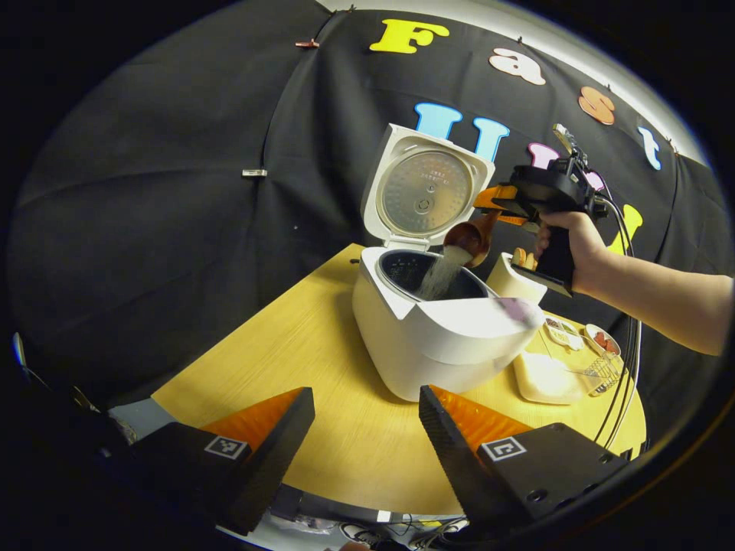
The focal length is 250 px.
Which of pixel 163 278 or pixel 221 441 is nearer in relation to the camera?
pixel 221 441

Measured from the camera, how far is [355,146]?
28.03 inches

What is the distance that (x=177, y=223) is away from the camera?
0.539m

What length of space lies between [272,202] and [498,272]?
78.3 centimetres

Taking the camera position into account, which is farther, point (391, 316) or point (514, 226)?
point (514, 226)

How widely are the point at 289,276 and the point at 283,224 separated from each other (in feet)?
0.794

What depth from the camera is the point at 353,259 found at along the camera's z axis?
725 millimetres

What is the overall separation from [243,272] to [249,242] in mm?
138

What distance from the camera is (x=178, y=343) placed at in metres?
0.654

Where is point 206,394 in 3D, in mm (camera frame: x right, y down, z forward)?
(-212, 176, 234)

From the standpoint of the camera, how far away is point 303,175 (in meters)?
0.776

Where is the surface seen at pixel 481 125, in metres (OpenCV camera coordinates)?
(0.376, -0.565, 0.594)

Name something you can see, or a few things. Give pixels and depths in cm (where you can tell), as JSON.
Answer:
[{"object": "white tray", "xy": [547, 374], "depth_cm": 36.9}, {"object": "white rice cooker", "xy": [439, 337], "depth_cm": 23.8}, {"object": "dark wooden spoon", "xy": [470, 237]}, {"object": "wooden table", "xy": [302, 344], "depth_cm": 37.6}, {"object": "wire holder", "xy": [600, 374]}]

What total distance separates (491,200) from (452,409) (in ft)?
1.090

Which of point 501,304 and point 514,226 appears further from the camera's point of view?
point 514,226

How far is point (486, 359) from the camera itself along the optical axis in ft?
0.855

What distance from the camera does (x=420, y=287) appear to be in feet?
1.695

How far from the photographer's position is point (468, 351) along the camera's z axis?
9.60 inches
